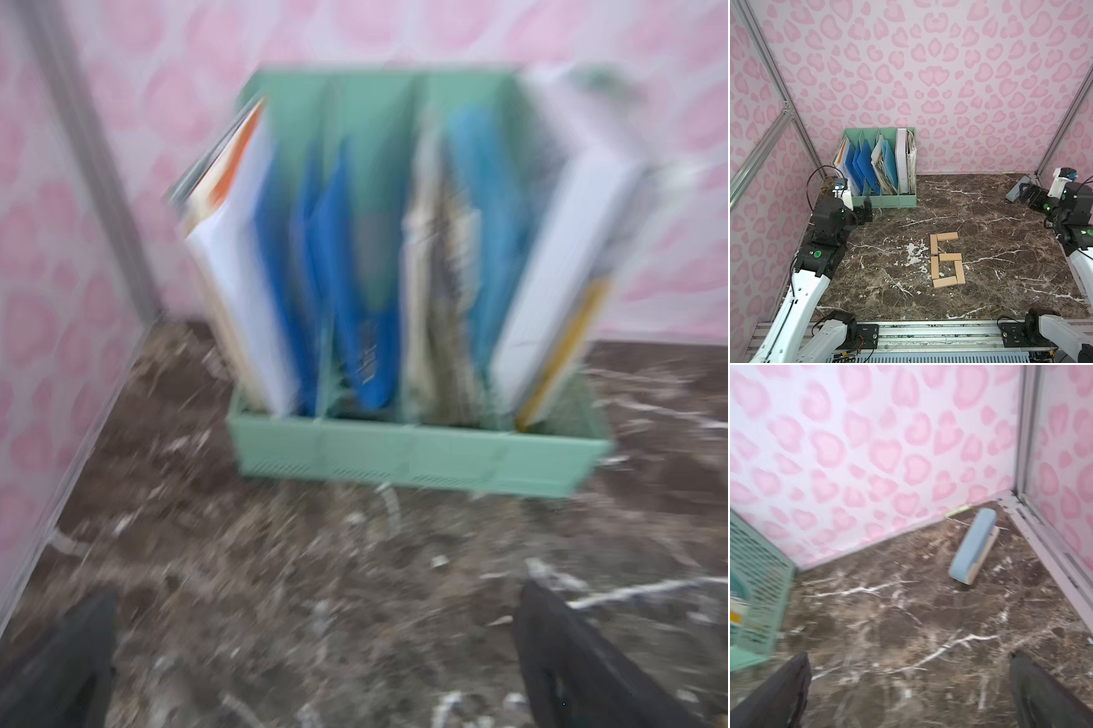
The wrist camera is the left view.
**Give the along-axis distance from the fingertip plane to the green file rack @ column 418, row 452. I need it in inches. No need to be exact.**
Ignoring sideways offset, the green file rack @ column 418, row 452 is ahead of the fingertips along the approach axis by 10 in.

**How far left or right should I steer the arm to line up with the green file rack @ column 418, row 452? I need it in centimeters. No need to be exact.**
Measured left/right from the fingertips, the green file rack @ column 418, row 452 sits 9 cm right.

